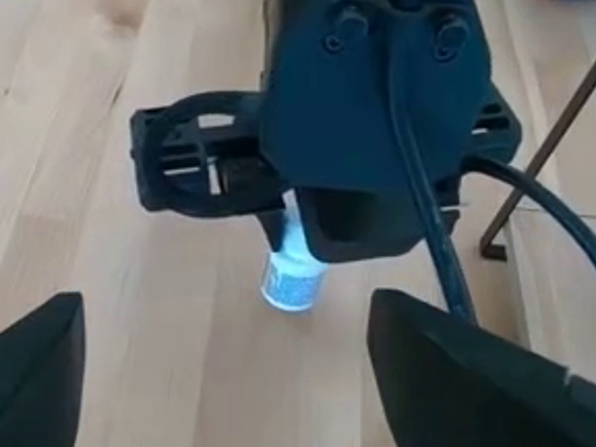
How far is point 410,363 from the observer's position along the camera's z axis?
9.8cm

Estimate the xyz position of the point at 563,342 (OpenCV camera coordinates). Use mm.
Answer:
(139, 63, 391)

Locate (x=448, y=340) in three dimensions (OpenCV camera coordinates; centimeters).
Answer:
(1.8, 1.5, 9.0)

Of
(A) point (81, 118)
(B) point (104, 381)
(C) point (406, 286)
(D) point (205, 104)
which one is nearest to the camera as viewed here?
(D) point (205, 104)

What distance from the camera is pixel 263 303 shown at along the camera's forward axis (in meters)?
0.430

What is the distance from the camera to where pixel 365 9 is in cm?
17.9

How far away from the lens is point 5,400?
0.064 metres

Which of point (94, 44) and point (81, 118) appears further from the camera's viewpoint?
point (94, 44)

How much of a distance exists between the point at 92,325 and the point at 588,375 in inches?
10.87

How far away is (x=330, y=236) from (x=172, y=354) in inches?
6.78

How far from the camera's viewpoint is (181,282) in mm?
430

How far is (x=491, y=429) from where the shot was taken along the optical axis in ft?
0.263

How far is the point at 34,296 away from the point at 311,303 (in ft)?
0.577

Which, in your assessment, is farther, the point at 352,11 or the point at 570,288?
the point at 570,288

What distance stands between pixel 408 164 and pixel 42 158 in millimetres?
344

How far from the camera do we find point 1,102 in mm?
496

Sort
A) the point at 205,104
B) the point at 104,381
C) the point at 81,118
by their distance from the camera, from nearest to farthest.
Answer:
the point at 205,104 → the point at 104,381 → the point at 81,118

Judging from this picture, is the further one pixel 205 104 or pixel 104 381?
pixel 104 381

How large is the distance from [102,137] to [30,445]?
0.445 m

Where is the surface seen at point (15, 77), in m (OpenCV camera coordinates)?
(-0.228, -0.119, 0.513)

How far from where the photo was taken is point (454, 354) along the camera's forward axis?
86mm

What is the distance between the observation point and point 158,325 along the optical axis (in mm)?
410

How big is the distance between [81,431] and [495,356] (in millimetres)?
333
